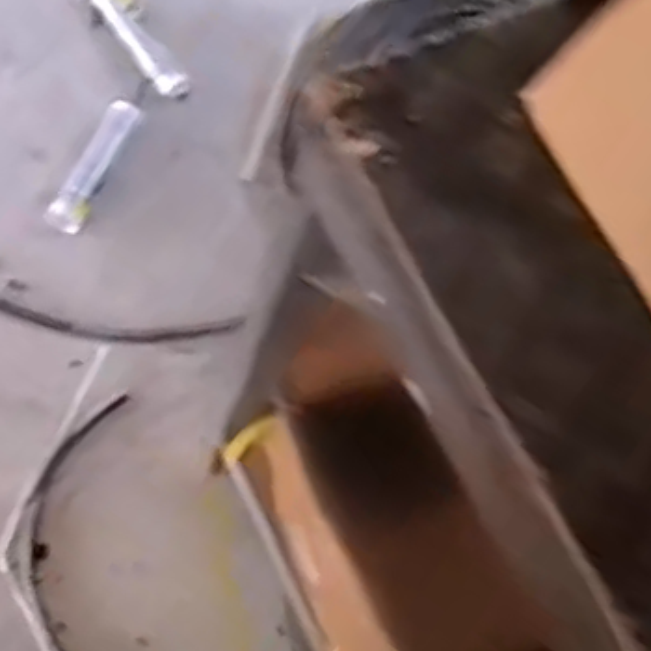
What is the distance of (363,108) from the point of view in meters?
0.73

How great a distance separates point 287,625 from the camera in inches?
55.14

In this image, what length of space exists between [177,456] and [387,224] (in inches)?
31.67

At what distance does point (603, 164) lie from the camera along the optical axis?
0.70 meters

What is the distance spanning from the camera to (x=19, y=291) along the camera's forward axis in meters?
1.52

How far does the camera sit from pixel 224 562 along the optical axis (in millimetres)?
1417

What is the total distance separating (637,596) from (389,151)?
0.31m

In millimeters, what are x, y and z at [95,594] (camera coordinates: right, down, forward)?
(-298, 348, 1368)

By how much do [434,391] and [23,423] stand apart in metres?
0.87

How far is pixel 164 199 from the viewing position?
5.198 ft

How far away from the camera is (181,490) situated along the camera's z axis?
1431mm

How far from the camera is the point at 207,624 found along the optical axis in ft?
4.56

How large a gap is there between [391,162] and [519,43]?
0.13m

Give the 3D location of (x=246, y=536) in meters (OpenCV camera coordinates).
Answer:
(-0.108, 0.279, 1.431)

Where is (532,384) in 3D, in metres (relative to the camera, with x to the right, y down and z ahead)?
(0.123, 0.035, 0.682)

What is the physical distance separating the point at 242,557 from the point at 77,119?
69.1 cm

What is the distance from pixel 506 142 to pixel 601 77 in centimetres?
7.3

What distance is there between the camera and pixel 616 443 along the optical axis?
2.188ft
